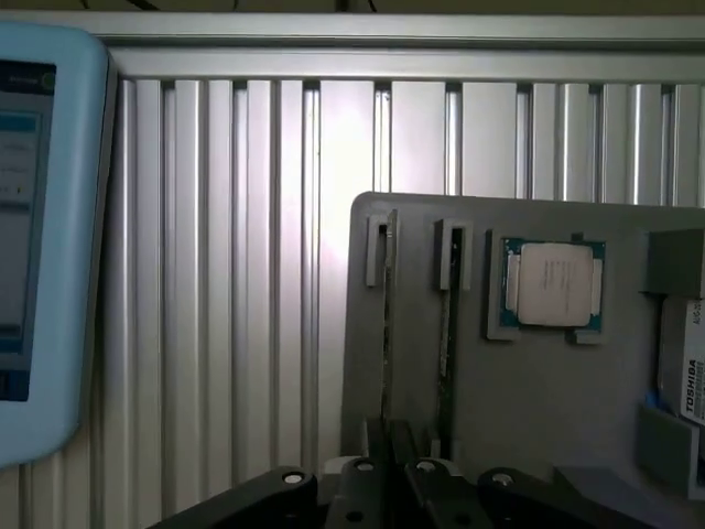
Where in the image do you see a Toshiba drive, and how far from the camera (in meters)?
(689, 376), 0.209 meters

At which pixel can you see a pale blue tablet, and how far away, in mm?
(44, 220), 208 mm

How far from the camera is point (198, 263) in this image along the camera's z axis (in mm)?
242

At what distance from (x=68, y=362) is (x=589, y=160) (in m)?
0.29

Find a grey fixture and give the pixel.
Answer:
(529, 409)

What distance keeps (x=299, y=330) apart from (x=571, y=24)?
0.23 m

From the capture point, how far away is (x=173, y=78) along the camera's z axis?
241 mm

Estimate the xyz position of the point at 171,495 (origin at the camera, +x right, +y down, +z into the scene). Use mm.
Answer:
(-103, 129, 245)

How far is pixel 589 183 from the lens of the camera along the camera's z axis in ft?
0.79

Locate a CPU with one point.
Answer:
(553, 284)

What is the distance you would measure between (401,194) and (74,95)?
169 millimetres

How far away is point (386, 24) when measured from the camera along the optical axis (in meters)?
0.24

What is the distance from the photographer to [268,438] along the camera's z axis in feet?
0.80

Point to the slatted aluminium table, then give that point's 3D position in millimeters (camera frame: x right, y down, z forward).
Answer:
[243,277], at (-60, 4, 243)

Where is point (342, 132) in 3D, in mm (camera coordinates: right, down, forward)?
(-5, -76, 241)

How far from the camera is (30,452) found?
0.677ft

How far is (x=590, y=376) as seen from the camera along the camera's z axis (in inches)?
9.33

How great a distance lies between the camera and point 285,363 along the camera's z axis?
9.58 inches

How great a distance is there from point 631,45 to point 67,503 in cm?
41.1
